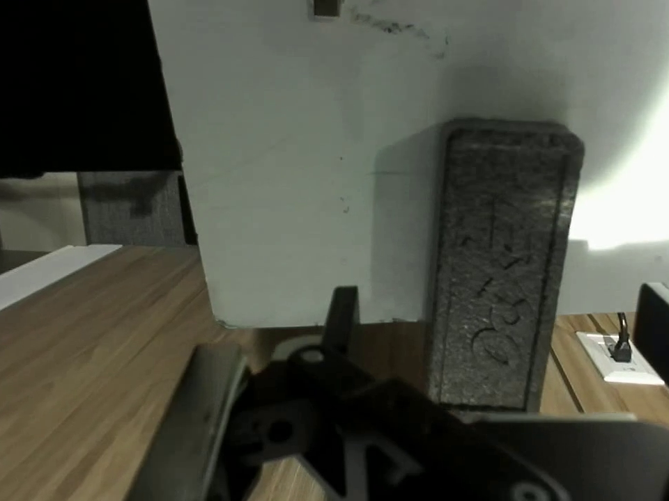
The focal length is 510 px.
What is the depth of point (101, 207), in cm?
122.1
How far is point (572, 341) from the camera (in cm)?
81.3
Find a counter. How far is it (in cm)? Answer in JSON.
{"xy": [84, 325], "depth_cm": 86.2}
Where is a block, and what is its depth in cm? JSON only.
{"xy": [503, 264], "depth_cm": 19.8}
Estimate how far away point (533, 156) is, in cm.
18.5
